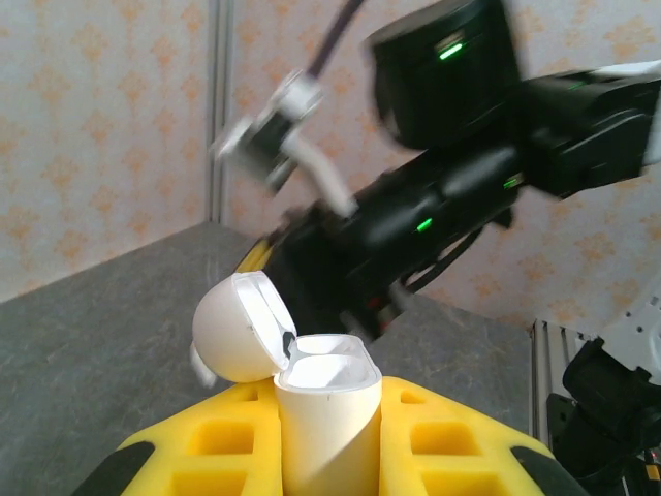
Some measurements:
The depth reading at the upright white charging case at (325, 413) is 2.7 inches.
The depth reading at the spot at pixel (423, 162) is 9.1 inches.
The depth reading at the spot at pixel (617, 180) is 8.8 inches.
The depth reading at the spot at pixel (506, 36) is 7.9 inches.
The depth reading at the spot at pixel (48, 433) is 15.7 inches.
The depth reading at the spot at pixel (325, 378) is 3.0 inches.
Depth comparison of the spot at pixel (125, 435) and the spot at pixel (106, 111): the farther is the spot at pixel (106, 111).
